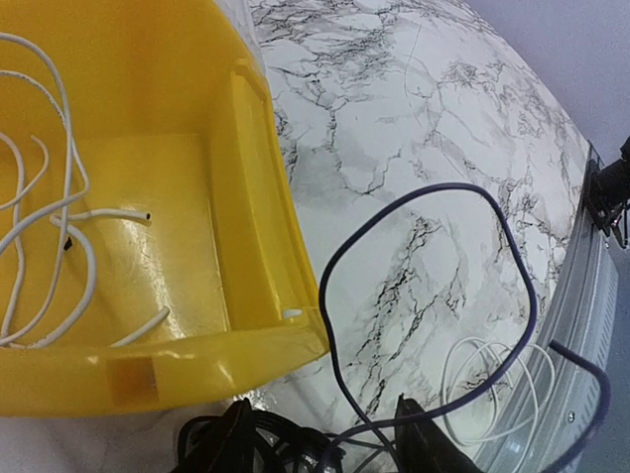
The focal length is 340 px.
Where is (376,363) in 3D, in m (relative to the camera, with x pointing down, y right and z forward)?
(0.057, 0.028, 0.142)

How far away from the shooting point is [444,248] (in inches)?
7.39

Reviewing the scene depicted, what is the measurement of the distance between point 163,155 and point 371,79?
0.542ft

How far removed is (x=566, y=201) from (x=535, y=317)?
191 mm

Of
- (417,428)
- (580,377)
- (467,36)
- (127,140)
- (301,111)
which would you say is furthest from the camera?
(467,36)

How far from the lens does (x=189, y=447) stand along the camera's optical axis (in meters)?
0.10

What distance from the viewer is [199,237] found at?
12.9cm

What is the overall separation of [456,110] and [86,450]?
33.5 centimetres

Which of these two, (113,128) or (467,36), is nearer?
(113,128)

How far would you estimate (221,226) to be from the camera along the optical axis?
0.13 m

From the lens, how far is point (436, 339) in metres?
0.16

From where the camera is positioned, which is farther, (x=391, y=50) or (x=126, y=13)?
(x=391, y=50)

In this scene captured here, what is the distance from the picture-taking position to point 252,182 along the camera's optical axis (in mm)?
103

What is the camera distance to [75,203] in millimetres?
112

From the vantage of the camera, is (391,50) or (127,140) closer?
(127,140)

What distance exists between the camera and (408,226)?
183 mm

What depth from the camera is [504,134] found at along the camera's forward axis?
0.29 meters

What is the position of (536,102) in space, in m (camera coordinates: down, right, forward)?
(-0.207, 0.337, 0.408)

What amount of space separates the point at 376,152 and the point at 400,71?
11.0cm

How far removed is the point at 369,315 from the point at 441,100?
0.21m

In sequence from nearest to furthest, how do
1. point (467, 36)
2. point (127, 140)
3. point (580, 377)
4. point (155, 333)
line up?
1. point (155, 333)
2. point (127, 140)
3. point (580, 377)
4. point (467, 36)

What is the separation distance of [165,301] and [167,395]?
0.267 ft

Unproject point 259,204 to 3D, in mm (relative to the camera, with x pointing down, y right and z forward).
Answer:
(-10, -17, 101)
